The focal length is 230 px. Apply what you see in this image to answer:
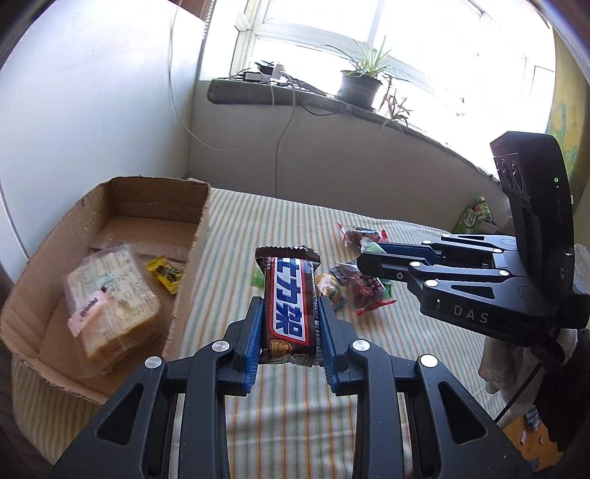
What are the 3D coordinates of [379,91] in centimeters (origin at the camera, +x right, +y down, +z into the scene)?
(29.2, -49.9, 57.8)

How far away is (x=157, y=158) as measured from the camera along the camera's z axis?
1.468ft

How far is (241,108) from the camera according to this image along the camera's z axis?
0.571 meters

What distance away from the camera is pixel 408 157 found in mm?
677

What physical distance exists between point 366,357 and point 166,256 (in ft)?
0.768

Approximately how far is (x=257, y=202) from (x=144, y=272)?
231mm

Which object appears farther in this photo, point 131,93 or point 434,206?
point 434,206

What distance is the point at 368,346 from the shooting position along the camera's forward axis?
0.250 feet

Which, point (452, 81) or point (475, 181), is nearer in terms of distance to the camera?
point (475, 181)

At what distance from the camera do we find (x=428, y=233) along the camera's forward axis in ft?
1.392

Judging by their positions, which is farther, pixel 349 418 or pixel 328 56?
pixel 328 56

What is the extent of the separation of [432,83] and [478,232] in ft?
3.672

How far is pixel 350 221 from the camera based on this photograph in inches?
15.17

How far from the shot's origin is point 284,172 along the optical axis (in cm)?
70.0

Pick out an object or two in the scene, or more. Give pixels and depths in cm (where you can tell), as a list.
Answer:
- open box (184,272)
- wrapped sandwich (110,301): 12.7 cm
- small yellow packet (164,271): 20.8 cm
- brown chocolate bar (290,306): 10.9 cm

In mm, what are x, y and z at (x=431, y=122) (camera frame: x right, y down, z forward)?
(1058, -909, 1265)

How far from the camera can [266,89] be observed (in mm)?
540

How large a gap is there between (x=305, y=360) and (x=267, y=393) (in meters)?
0.087
